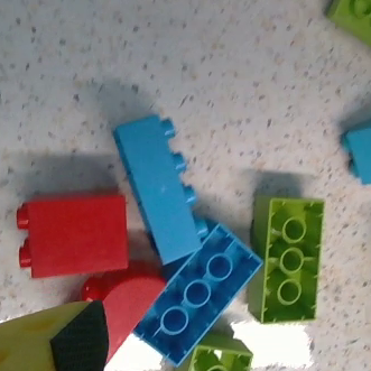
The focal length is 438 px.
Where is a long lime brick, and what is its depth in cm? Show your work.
Pixel: (287, 258)
Edge pixels: (279, 322), (289, 198)
Span in pixels = sqrt((289 - 279)^2 + (322 - 198)^2) = 124 px
Physical span ≈ 6.3 cm
Distance = focal length * physical span / span in pixels = 438 * 6.3 / 124 = 22.3 cm
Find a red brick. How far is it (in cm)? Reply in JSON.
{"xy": [78, 233], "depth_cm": 17.8}
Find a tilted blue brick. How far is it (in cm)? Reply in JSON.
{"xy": [197, 295], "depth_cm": 20.9}
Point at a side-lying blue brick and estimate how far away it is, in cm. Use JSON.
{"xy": [158, 188], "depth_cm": 18.8}
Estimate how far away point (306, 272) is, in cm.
23.2
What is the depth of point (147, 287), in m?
0.189
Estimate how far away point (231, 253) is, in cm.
21.9
